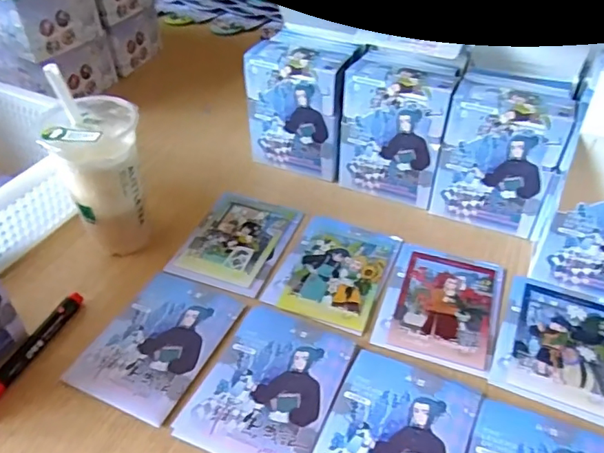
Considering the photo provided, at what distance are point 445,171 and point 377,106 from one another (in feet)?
0.34

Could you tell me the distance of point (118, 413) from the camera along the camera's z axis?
0.44m

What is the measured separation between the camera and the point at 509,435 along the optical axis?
415 millimetres

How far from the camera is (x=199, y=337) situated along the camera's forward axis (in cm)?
49.4

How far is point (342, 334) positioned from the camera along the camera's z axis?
0.49 m

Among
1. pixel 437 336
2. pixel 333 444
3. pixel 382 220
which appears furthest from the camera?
pixel 382 220

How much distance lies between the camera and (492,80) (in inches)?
22.12

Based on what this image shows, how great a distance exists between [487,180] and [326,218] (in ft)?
0.61

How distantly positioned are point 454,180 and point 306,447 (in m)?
0.32

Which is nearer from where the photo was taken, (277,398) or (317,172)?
(277,398)

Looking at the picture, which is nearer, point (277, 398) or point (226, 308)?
point (277, 398)

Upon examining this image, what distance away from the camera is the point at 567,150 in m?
0.50

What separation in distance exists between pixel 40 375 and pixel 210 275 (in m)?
0.18

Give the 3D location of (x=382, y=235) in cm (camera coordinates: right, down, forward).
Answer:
(9.2, 1.0, 59.6)

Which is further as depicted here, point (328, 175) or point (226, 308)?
point (328, 175)

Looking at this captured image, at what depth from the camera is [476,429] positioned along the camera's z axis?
16.52 inches

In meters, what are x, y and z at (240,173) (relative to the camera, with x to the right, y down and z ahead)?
(-0.086, -0.073, 0.721)

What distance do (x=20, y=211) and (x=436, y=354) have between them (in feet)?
1.42

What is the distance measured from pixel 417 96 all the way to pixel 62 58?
0.52 meters

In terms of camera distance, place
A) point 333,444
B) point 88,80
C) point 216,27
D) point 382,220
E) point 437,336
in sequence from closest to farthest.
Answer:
point 333,444 → point 437,336 → point 382,220 → point 88,80 → point 216,27

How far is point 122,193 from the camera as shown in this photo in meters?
0.52

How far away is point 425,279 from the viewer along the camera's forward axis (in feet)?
1.78

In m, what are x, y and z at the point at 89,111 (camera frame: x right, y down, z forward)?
(-0.203, -0.110, 0.499)
